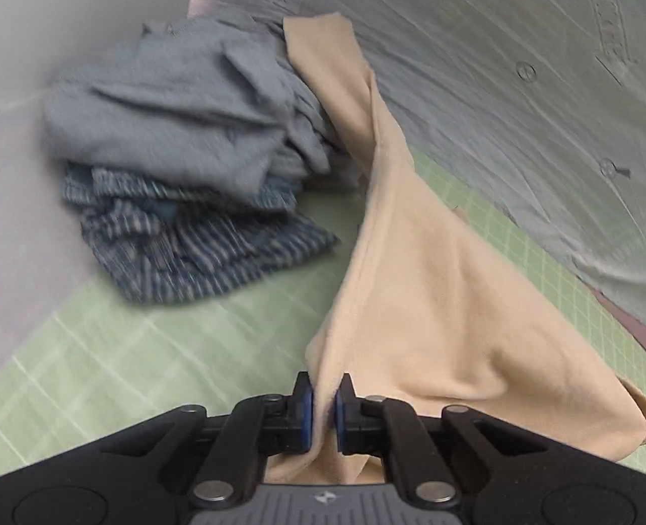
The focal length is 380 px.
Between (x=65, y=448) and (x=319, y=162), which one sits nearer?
(x=65, y=448)

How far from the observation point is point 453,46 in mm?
472

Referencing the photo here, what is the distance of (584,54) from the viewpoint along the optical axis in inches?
14.20

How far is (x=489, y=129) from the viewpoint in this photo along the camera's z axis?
0.520 meters

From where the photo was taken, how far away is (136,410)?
21.6cm

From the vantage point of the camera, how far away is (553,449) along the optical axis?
6.4 cm

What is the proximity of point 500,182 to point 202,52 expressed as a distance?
0.469 metres

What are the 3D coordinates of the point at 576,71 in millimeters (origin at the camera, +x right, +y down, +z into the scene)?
(353, -277, 387)

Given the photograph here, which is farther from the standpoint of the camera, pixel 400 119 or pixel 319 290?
pixel 400 119

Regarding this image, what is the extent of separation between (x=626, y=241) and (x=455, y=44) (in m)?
0.416

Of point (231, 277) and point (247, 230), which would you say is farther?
point (247, 230)

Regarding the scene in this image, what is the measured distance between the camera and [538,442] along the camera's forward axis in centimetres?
7.1

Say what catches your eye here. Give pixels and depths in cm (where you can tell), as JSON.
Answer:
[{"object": "green grid mat", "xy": [134, 360], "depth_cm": 23.7}, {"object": "blue striped garment", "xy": [194, 249], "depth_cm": 29.7}, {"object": "beige garment", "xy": [431, 309]}, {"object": "grey sweater", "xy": [174, 103], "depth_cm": 26.4}]

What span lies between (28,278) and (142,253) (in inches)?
4.18

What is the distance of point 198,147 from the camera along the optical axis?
267 mm

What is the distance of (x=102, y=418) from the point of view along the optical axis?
204 millimetres

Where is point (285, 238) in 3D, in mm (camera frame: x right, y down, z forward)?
(-34, -22, 336)

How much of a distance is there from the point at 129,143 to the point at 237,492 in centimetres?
28.2
